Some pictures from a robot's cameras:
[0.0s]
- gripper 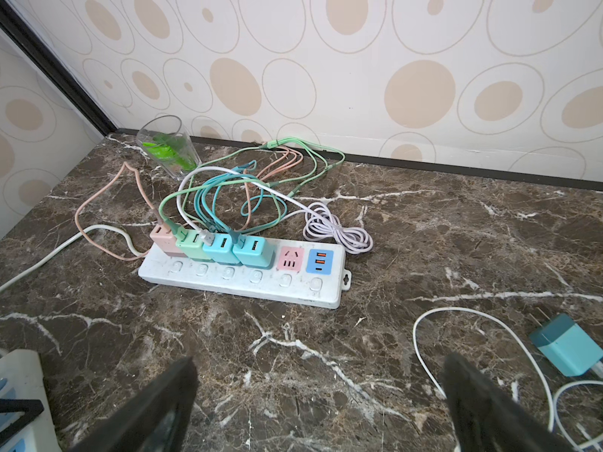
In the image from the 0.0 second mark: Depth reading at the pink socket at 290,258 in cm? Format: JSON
{"answer_cm": 35.4}
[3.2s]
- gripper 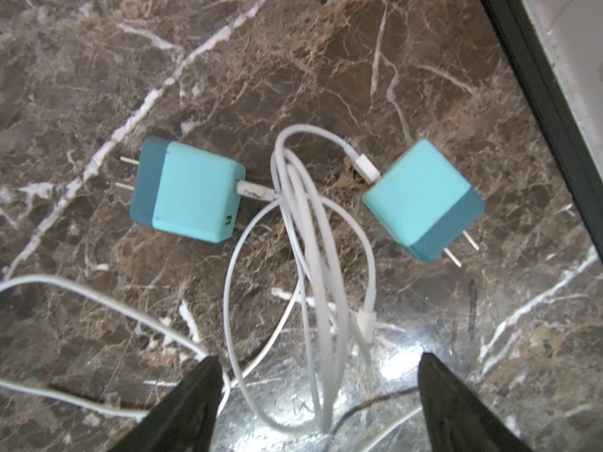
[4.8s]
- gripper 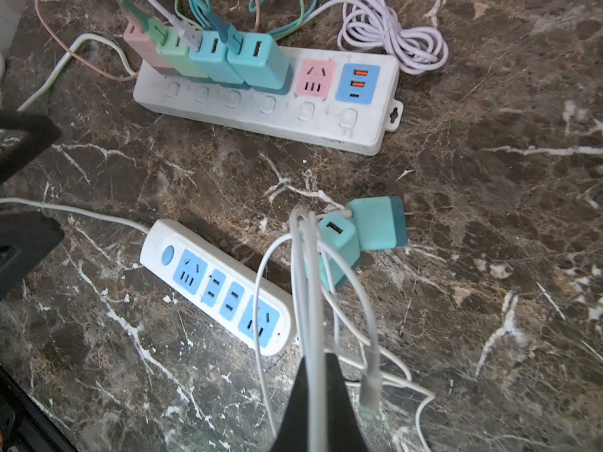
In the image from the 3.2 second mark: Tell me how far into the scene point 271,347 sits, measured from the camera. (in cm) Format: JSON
{"answer_cm": 15.6}
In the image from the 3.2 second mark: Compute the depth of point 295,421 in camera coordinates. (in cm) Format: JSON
{"answer_cm": 15.8}
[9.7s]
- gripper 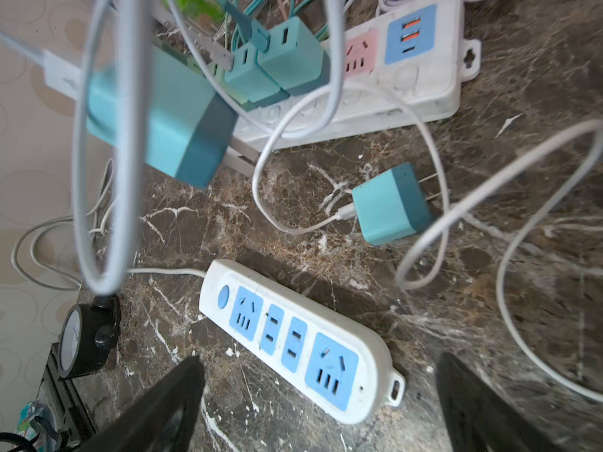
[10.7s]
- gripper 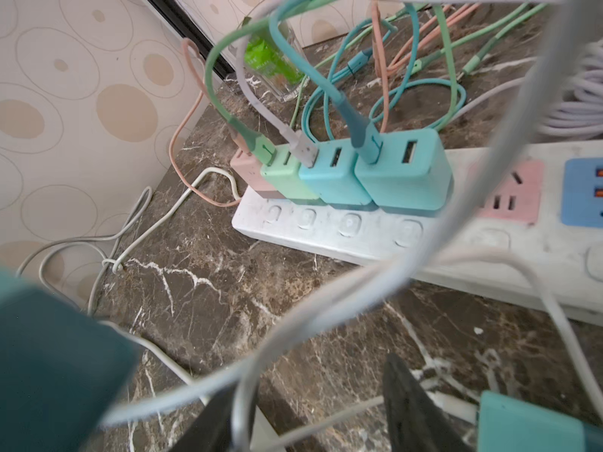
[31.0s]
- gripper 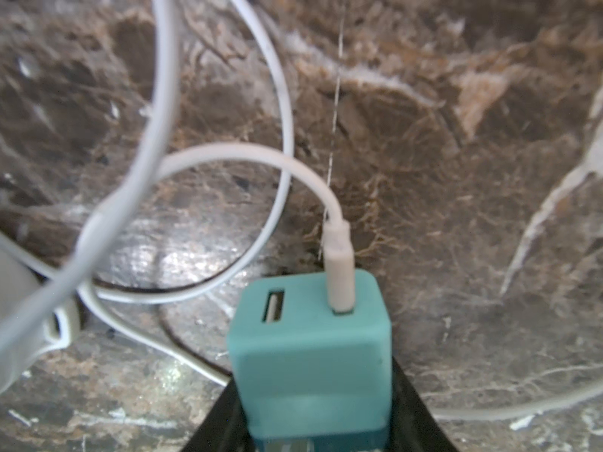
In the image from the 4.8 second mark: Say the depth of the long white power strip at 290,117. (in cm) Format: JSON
{"answer_cm": 24.4}
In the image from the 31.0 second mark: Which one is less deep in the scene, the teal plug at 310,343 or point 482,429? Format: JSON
{"answer": "teal plug at 310,343"}
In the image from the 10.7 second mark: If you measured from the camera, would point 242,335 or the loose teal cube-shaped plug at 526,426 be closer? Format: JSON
{"answer": "loose teal cube-shaped plug at 526,426"}
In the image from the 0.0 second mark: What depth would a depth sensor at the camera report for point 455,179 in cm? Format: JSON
{"answer_cm": 40.6}
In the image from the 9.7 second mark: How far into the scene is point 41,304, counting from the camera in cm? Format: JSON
{"answer_cm": 58.3}
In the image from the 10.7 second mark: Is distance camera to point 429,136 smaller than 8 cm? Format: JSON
{"answer": false}
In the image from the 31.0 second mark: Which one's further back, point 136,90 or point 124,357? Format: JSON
{"answer": "point 124,357"}
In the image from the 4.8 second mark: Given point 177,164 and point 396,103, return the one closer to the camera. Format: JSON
{"answer": "point 396,103"}
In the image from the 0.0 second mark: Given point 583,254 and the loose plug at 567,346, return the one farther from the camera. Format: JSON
{"answer": "point 583,254"}
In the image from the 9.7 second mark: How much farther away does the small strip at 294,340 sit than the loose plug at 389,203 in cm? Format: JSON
{"answer_cm": 3.3}
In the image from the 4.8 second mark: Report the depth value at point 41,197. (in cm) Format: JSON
{"answer_cm": 40.9}
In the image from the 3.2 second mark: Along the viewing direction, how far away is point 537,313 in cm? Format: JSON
{"answer_cm": 14.2}
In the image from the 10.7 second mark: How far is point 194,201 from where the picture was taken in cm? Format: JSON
{"answer_cm": 41.9}
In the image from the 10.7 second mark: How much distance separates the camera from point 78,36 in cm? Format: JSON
{"answer_cm": 48.5}
